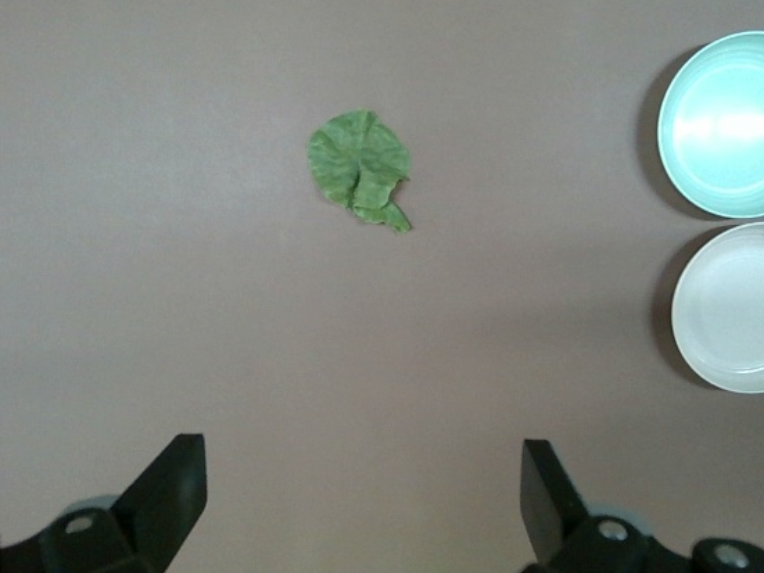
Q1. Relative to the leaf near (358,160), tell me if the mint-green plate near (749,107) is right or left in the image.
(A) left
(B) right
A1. B

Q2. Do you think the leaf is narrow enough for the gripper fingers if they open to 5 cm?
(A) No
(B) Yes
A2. A

